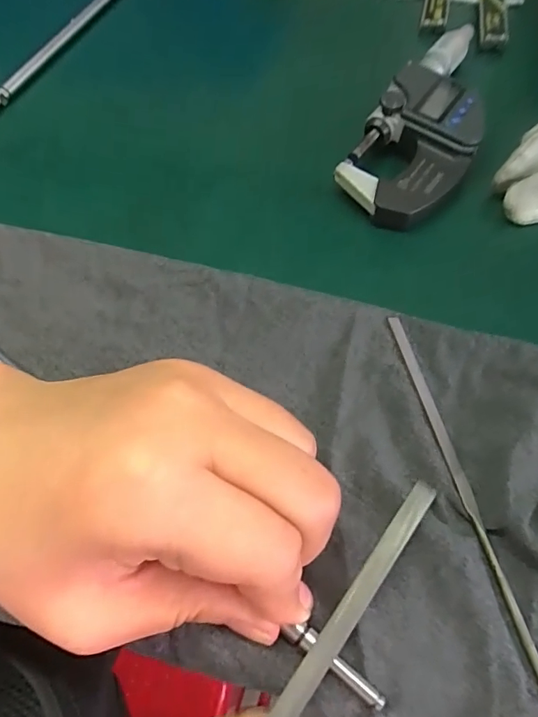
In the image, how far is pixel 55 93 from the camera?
526 millimetres

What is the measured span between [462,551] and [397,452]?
0.037 metres

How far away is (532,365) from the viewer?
17.9 centimetres

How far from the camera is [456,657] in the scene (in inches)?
5.49

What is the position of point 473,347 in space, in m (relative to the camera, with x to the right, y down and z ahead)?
(0.079, -0.004, 0.188)

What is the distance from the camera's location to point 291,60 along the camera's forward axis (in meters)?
0.427

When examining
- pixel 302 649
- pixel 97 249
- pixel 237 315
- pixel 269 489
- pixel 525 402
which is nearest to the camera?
pixel 269 489

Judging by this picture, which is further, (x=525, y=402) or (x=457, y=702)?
(x=525, y=402)

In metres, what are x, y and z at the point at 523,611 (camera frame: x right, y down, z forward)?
(0.076, 0.076, 0.144)

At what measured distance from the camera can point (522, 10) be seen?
324mm

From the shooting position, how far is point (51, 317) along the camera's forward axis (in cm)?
20.3

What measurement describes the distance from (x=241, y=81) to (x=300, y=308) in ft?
1.189

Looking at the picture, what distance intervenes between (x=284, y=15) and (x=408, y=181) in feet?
0.781

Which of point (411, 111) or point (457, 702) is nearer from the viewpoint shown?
point (457, 702)

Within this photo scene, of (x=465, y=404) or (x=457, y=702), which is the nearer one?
(x=457, y=702)

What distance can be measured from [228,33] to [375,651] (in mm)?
451

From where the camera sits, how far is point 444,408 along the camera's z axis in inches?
7.05

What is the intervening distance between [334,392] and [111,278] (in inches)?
4.30

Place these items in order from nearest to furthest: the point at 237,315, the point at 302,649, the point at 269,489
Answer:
the point at 269,489, the point at 302,649, the point at 237,315

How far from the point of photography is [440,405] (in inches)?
7.06

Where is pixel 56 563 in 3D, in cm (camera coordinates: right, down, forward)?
(-4.8, 4.6, 10.9)

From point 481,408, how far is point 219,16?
380 mm

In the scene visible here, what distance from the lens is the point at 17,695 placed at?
0.767ft
